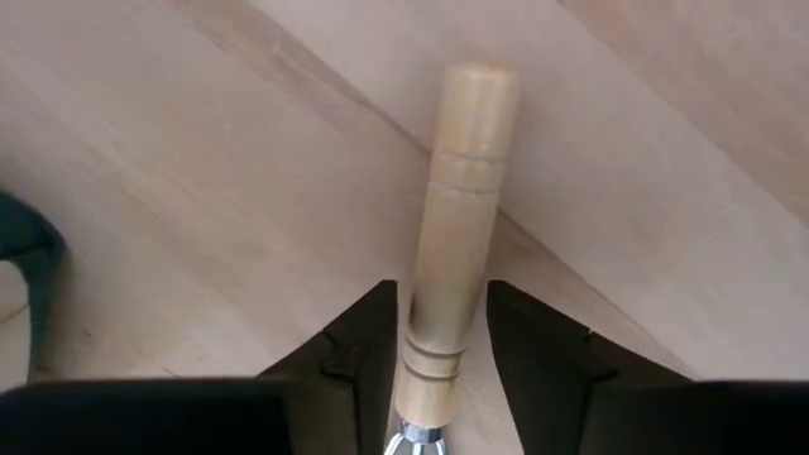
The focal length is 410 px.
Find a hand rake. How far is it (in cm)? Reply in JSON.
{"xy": [458, 240], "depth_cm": 9.7}
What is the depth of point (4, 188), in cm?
12.1
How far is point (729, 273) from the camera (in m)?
0.11
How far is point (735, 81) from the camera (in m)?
0.10
